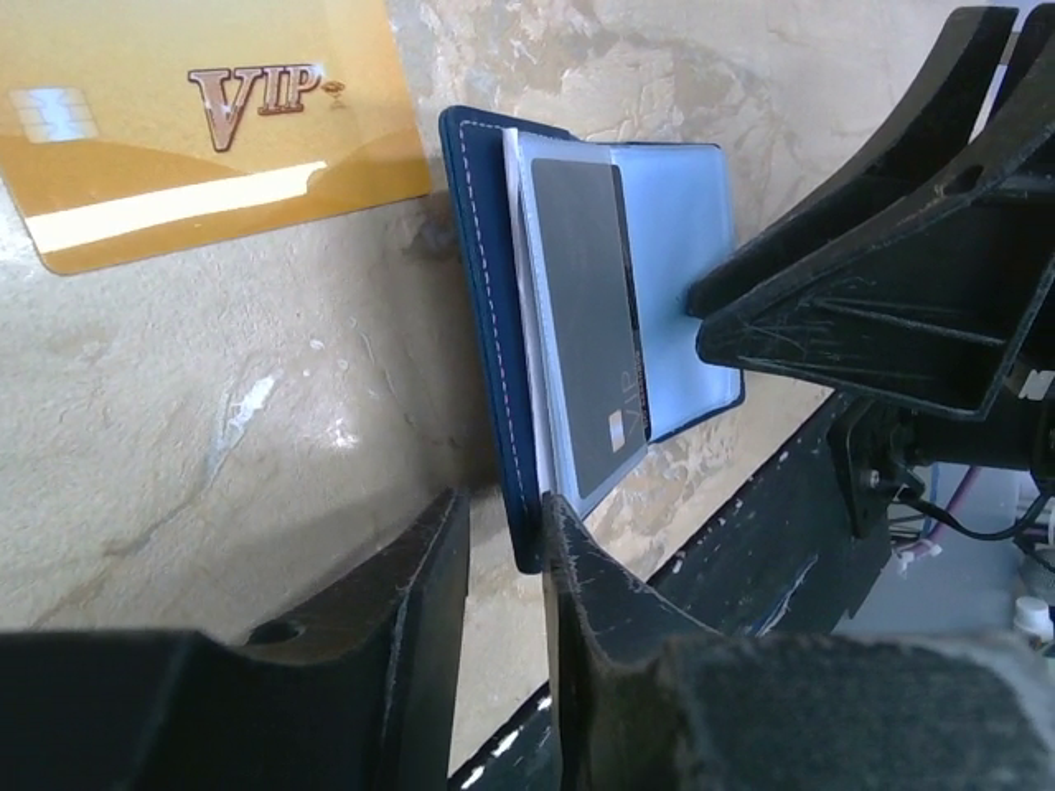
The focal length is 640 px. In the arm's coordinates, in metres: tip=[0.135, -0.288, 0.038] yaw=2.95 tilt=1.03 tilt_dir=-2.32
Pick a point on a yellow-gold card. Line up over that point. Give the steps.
Yellow-gold card: at (167, 127)
Where the gripper would land: (500, 506)
Error right in the picture: about -0.063 m
Error up in the picture: about 0.077 m
Picture right, in the arm's axes = (cos(yaw), sin(yaw)) = (cos(2.95), sin(2.95)) = (-0.982, 0.190)
Picture up, in the arm's axes = (-sin(yaw), cos(yaw)) = (-0.190, -0.982)
Move = error right * picture right + error up * picture up = -0.063 * (-0.982, 0.190) + 0.077 * (-0.190, -0.982) = (0.047, -0.088) m
Target = tip + move = (0.135, -0.288) + (0.047, -0.088) = (0.182, -0.376) m
Length of the move = sqrt(0.047^2 + (-0.088)^2) = 0.100 m
Lined up before the move (within 0.02 m)? 0.100 >= 0.02, so no
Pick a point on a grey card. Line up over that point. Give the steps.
Grey card: at (584, 248)
Where the gripper would land: (500, 506)
Error right in the picture: about 0.031 m
Error up in the picture: about 0.064 m
Picture right, in the arm's axes = (cos(yaw), sin(yaw)) = (cos(2.95), sin(2.95)) = (-0.982, 0.190)
Picture up, in the arm's axes = (-sin(yaw), cos(yaw)) = (-0.190, -0.982)
Move = error right * picture right + error up * picture up = 0.031 * (-0.982, 0.190) + 0.064 * (-0.190, -0.982) = (-0.043, -0.057) m
Target = tip + move = (0.135, -0.288) + (-0.043, -0.057) = (0.092, -0.345) m
Length of the move = sqrt((-0.043)^2 + (-0.057)^2) = 0.071 m
Lined up before the move (within 0.02 m)? 0.071 >= 0.02, so no
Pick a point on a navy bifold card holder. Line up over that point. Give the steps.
Navy bifold card holder: at (671, 231)
Where the gripper would land: (500, 506)
Error right in the picture: about 0.084 m
Error up in the picture: about 0.078 m
Picture right, in the arm's axes = (cos(yaw), sin(yaw)) = (cos(2.95), sin(2.95)) = (-0.982, 0.190)
Picture up, in the arm's axes = (-sin(yaw), cos(yaw)) = (-0.190, -0.982)
Move = error right * picture right + error up * picture up = 0.084 * (-0.982, 0.190) + 0.078 * (-0.190, -0.982) = (-0.097, -0.061) m
Target = tip + move = (0.135, -0.288) + (-0.097, -0.061) = (0.038, -0.349) m
Length of the move = sqrt((-0.097)^2 + (-0.061)^2) = 0.115 m
Lined up before the move (within 0.02 m)? 0.115 >= 0.02, so no
